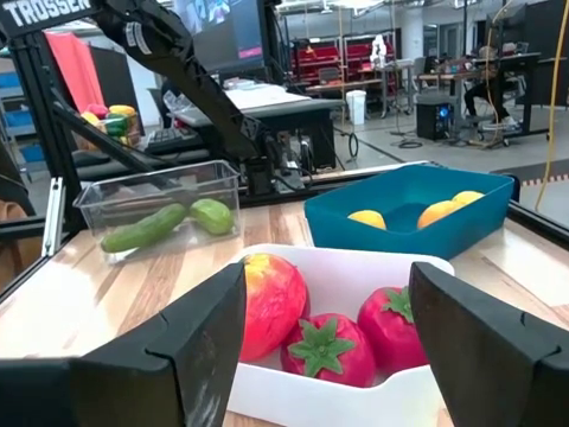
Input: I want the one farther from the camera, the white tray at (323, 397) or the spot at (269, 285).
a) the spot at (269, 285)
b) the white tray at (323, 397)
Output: a
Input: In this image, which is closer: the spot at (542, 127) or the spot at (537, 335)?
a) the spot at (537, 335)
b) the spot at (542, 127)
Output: a
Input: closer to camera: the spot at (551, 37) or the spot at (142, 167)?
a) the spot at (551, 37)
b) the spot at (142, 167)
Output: b
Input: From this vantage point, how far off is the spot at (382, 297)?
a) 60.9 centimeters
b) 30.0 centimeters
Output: b
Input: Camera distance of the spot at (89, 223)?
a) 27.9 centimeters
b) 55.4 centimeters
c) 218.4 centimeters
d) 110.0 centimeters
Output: b
